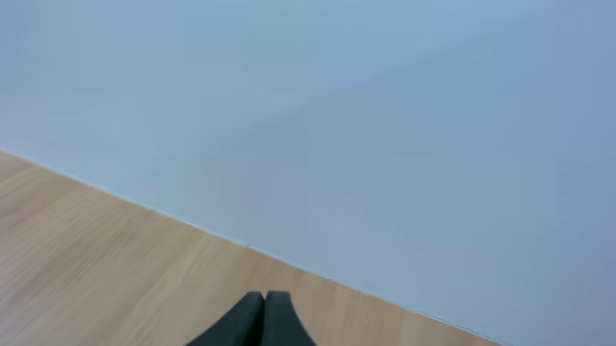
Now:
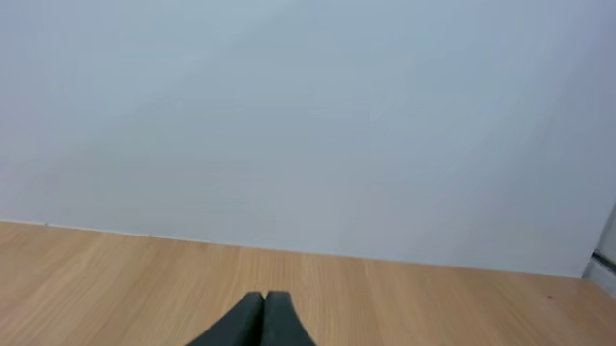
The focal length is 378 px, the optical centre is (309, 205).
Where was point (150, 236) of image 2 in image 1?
[248, 247]
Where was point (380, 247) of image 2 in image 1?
[501, 327]
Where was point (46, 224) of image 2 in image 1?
[155, 210]
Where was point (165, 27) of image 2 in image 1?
[293, 41]
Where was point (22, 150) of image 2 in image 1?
[137, 143]
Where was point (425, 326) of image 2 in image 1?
out of view
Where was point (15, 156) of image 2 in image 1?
[130, 146]
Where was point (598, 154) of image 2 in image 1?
out of view
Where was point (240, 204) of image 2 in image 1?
[346, 244]
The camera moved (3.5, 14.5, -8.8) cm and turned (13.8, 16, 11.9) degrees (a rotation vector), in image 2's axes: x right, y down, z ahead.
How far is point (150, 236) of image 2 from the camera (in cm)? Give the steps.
Same point in image 1: (248, 247)
Lens distortion: small
With the camera's turn undone = (248, 247) rotated by (-13.8, -16, -11.9) degrees = (146, 378)
Disparity in y = 378 - 236 = 142 px
Pixels from centre = 378 - 205 = 173 px
Depth = (focal length * move down - pixels from centre * move ahead) / disparity = (378 * 14.5 - 173 * (-8.8)) / 142 = (5481 - (-1522.4)) / 142 = 7003.4 / 142 = 49.3 cm
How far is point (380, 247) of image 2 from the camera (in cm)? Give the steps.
Same point in image 1: (501, 327)
Lens distortion: small
With the camera's turn undone = (501, 327) rotated by (-13.8, -16, -11.9) degrees = (423, 385)
Disparity in y = 385 - 247 = 138 px
Pixels from centre = 385 - 205 = 180 px
Depth = (focal length * move down - pixels from centre * move ahead) / disparity = (378 * 14.5 - 180 * (-8.8)) / 138 = (5481 - (-1584)) / 138 = 7065 / 138 = 51.2 cm
